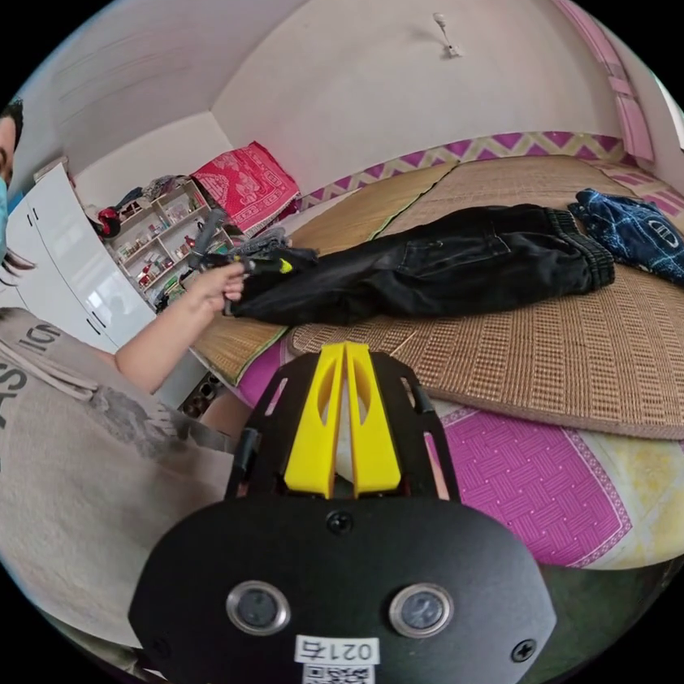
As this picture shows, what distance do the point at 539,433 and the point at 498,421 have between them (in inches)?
2.20

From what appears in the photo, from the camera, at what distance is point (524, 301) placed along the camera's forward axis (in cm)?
30.3

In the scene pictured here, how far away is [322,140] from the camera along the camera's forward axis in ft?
6.709

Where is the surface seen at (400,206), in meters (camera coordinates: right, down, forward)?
(0.274, -0.638, 0.956)

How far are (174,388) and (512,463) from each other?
2.977 meters

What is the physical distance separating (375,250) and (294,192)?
2863 mm

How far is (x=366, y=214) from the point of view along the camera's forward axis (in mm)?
1094

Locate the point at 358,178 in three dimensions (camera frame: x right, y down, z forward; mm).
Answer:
(180, -1860, 2232)

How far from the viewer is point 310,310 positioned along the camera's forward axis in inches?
21.16

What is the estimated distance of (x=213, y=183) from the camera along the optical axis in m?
2.192

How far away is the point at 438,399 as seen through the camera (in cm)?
30.0

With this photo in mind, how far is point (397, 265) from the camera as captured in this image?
50.7cm

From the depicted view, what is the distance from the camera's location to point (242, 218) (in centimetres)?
247.5

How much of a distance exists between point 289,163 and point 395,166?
4.984 feet

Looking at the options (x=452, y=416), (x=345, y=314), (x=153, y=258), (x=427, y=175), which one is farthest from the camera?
(x=153, y=258)

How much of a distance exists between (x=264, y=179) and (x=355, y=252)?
9.349ft

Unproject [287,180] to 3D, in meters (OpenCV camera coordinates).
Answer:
(-0.766, -2.217, 2.675)

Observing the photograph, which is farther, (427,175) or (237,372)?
(427,175)

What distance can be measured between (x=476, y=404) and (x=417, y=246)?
0.434 m

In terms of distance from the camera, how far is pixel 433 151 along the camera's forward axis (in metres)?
1.567

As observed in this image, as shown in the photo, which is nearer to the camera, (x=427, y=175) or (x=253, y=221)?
(x=427, y=175)

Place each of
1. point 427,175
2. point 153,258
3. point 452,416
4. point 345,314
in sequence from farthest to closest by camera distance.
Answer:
1. point 153,258
2. point 427,175
3. point 345,314
4. point 452,416

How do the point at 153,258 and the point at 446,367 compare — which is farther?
the point at 153,258
